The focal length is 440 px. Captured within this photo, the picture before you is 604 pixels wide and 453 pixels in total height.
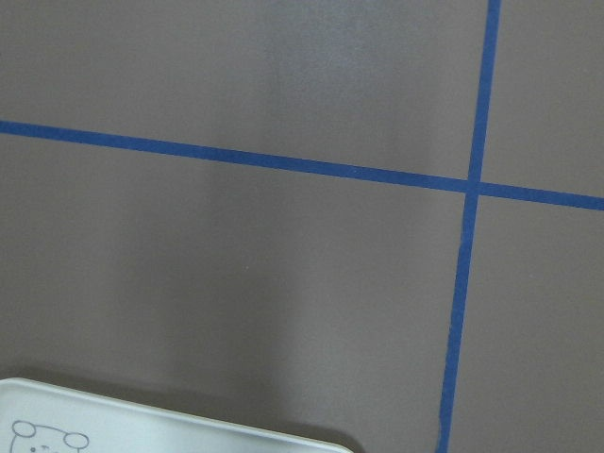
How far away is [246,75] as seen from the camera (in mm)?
340

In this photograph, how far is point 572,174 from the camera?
339mm

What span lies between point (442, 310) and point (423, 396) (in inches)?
2.72

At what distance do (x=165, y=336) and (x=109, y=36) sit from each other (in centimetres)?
23.9

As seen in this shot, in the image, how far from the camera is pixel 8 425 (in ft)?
1.096

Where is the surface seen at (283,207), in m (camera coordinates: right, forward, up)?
(-0.015, 0.339, 0.014)

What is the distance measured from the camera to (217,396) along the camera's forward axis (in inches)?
13.32

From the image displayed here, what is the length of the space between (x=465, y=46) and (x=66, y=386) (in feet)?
1.342

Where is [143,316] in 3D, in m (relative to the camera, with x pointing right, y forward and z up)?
(-0.123, 0.339, -0.071)

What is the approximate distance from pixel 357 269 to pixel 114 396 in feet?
0.700

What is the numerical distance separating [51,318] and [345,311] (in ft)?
0.754

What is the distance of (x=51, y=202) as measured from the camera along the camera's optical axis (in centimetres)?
34.0

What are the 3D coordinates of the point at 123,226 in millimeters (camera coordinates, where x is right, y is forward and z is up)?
(-140, 340, -2)

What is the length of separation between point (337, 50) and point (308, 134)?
7.0cm

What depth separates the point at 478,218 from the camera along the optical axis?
13.33 inches

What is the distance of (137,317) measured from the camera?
33.9cm

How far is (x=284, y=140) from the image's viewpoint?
0.340m

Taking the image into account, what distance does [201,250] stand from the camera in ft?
1.114
